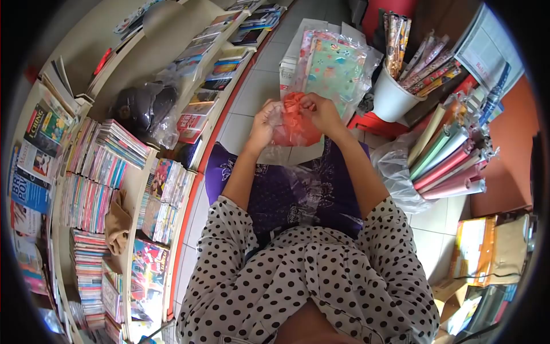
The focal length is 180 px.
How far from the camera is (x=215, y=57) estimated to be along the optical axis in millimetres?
909

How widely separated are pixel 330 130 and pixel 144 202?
2.492 feet

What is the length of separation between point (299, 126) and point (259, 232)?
279 mm

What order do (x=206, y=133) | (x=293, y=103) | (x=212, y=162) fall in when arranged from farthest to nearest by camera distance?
(x=206, y=133), (x=212, y=162), (x=293, y=103)

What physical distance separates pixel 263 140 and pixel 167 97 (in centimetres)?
38.6

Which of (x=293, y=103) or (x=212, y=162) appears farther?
(x=212, y=162)

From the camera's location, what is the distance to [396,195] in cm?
56.5

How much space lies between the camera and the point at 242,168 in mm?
380

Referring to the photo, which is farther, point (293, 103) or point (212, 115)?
point (212, 115)

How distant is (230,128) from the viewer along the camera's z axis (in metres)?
0.971

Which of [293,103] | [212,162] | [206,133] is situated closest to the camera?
[293,103]

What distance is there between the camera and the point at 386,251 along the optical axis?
0.239 m

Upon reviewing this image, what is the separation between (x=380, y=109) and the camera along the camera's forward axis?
656mm

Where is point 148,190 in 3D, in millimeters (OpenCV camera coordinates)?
(-554, 64, 628)

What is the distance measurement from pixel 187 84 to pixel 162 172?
37.2 cm

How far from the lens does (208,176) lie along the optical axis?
1.491ft

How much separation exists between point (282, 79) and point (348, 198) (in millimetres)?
606

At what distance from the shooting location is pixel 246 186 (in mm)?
387

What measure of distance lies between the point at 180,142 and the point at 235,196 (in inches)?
23.65

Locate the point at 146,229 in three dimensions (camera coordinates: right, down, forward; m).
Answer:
(-0.555, 0.231, 0.593)

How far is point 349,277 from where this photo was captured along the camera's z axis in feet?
0.712

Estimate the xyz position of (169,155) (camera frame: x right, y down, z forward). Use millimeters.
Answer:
(-535, -104, 778)

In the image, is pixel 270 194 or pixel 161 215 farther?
pixel 161 215
